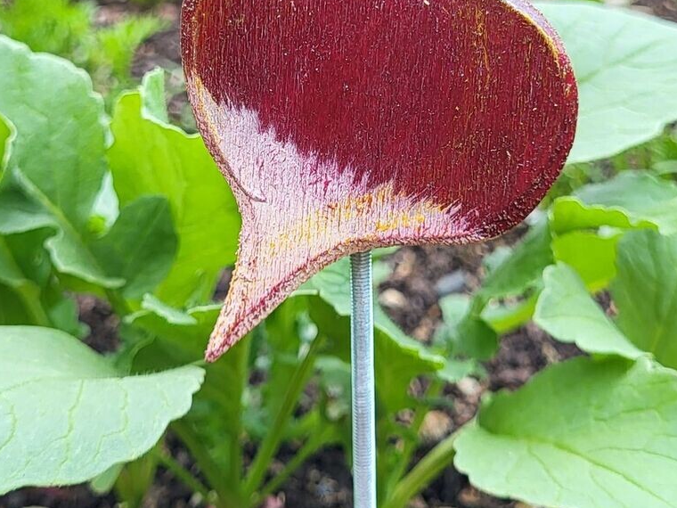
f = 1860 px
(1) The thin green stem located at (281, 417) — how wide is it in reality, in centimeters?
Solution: Around 0.5 cm
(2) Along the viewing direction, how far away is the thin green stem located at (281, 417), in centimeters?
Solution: Around 52.4 cm
